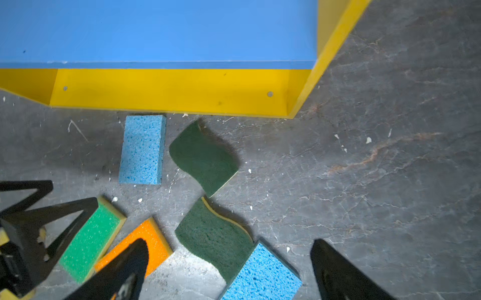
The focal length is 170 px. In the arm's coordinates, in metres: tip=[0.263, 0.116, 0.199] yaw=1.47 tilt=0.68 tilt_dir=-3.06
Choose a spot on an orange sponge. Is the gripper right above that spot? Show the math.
Orange sponge: pixel (147, 231)
Going straight down, the gripper lands at: (245, 205)
Error right in the image: about -0.159 m
Error up in the image: about -0.037 m
Image right, in the arm's axes = (cos(yaw), sin(yaw)) = (cos(1.47), sin(1.47)) = (0.101, 0.995)
Image up, in the arm's axes = (-sin(yaw), cos(yaw)) = (-0.995, 0.101)
Move = error right * image right + error up * image up = -0.159 * (0.101, 0.995) + (-0.037) * (-0.995, 0.101) = (0.021, -0.162) m
Target = tip + move = (0.263, 0.116) + (0.021, -0.162) = (0.284, -0.046) m
Length of the move = sqrt(0.021^2 + (-0.162)^2) = 0.163 m
Lined up (within 0.02 m)? 0.163 >= 0.02, so no
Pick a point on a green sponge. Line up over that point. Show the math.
Green sponge: pixel (211, 235)
Going straight down, the gripper lands at: (245, 205)
Error right in the image: about -0.052 m
Error up in the image: about -0.039 m
Image right, in the arm's axes = (cos(yaw), sin(yaw)) = (cos(1.47), sin(1.47)) = (0.101, 0.995)
Image up, in the arm's axes = (-sin(yaw), cos(yaw)) = (-0.995, 0.101)
Move = error right * image right + error up * image up = -0.052 * (0.101, 0.995) + (-0.039) * (-0.995, 0.101) = (0.034, -0.056) m
Target = tip + move = (0.263, 0.116) + (0.034, -0.056) = (0.297, 0.060) m
Length of the move = sqrt(0.034^2 + (-0.056)^2) = 0.066 m
Lined up to begin with (within 0.02 m)? 0.066 >= 0.02, so no
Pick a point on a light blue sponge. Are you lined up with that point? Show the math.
Light blue sponge: pixel (144, 133)
Going straight down, the gripper lands at: (245, 205)
Error right in the image: about -0.182 m
Error up in the image: about 0.121 m
Image right, in the arm's axes = (cos(yaw), sin(yaw)) = (cos(1.47), sin(1.47)) = (0.101, 0.995)
Image up, in the arm's axes = (-sin(yaw), cos(yaw)) = (-0.995, 0.101)
Move = error right * image right + error up * image up = -0.182 * (0.101, 0.995) + 0.121 * (-0.995, 0.101) = (-0.139, -0.169) m
Target = tip + move = (0.263, 0.116) + (-0.139, -0.169) = (0.124, -0.053) m
Length of the move = sqrt((-0.139)^2 + (-0.169)^2) = 0.219 m
Lined up (within 0.02 m)? 0.219 >= 0.02, so no
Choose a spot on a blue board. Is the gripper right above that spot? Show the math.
Blue board: pixel (54, 33)
Going straight down, the gripper lands at: (245, 205)
Error right in the image: about -0.219 m
Error up in the image: about 0.204 m
Image right, in the arm's axes = (cos(yaw), sin(yaw)) = (cos(1.47), sin(1.47)) = (0.101, 0.995)
Image up, in the arm's axes = (-sin(yaw), cos(yaw)) = (-0.995, 0.101)
Move = error right * image right + error up * image up = -0.219 * (0.101, 0.995) + 0.204 * (-0.995, 0.101) = (-0.225, -0.197) m
Target = tip + move = (0.263, 0.116) + (-0.225, -0.197) = (0.038, -0.081) m
Length of the move = sqrt((-0.225)^2 + (-0.197)^2) = 0.299 m
Lined up (within 0.02 m)? 0.299 >= 0.02, so no
